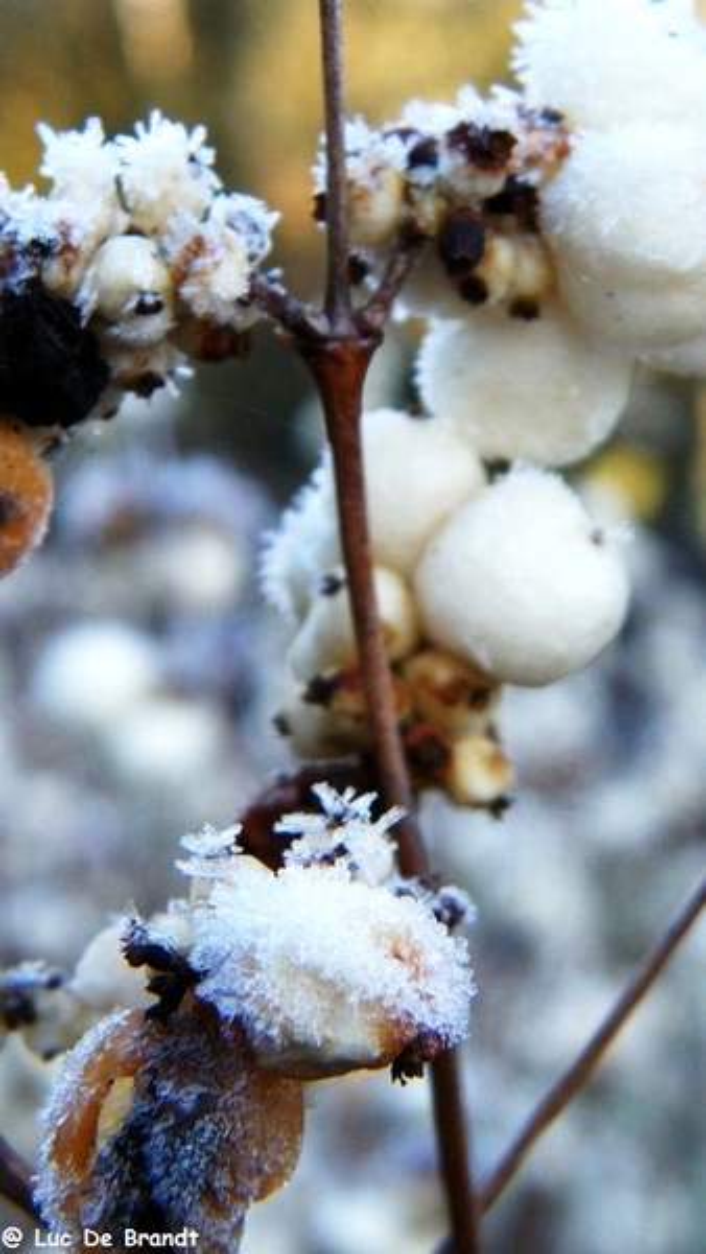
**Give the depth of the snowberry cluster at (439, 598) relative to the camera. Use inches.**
4.0 in

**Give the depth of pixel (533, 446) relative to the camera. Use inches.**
4.2 in

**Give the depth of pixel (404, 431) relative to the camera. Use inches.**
4.2 in

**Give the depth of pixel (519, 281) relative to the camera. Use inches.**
3.9 in

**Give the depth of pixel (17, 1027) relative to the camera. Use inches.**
4.2 in

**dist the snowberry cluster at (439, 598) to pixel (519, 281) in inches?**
0.6 in

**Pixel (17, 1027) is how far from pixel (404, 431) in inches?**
1.2 in

